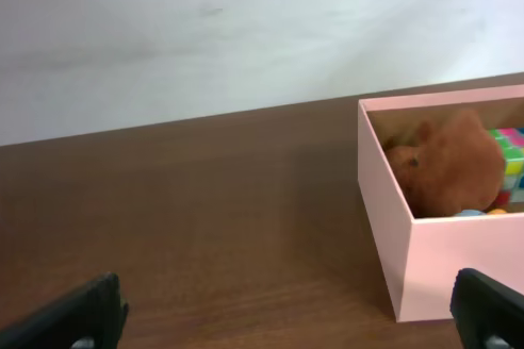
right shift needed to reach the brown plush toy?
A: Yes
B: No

A

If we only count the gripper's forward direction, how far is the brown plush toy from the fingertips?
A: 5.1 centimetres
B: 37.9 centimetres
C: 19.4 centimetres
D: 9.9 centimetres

C

